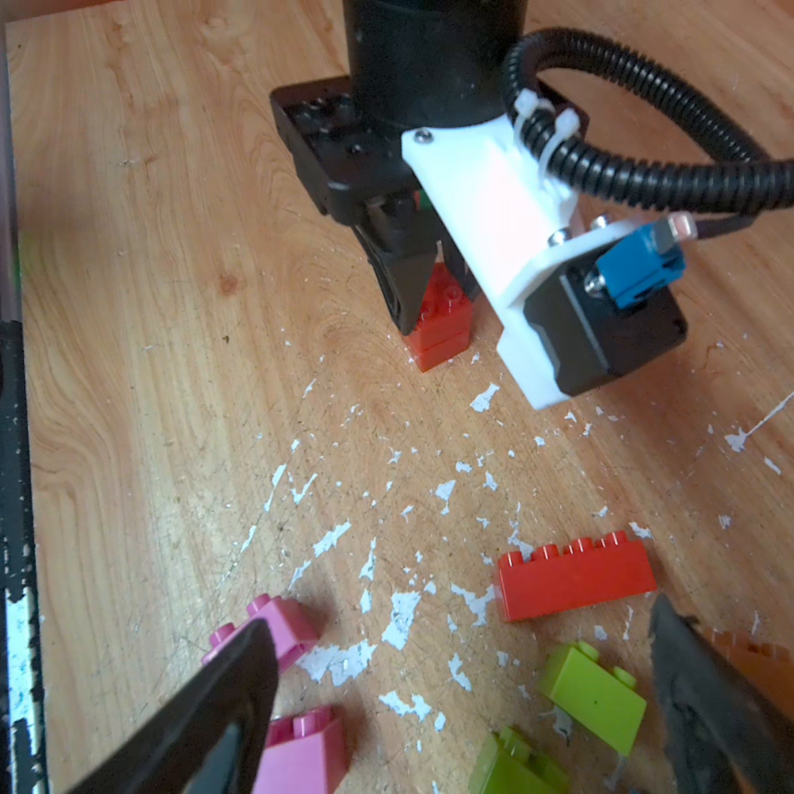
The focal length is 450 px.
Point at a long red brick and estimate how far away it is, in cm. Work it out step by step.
Position in the image: (574, 581)
Edge pixels: (500, 589), (649, 560)
Size in pixels = sqrt((649 - 500)^2 + (589 - 560)^2) = 152 px
Actual size ≈ 6.4 cm
Distance = focal length * actual size / size in pixels = 450 * 6.4 / 152 = 18.9 cm
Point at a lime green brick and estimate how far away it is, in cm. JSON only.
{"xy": [595, 690], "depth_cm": 16.9}
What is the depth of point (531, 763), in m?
0.164
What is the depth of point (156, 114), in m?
0.348
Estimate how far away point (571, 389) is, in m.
0.135
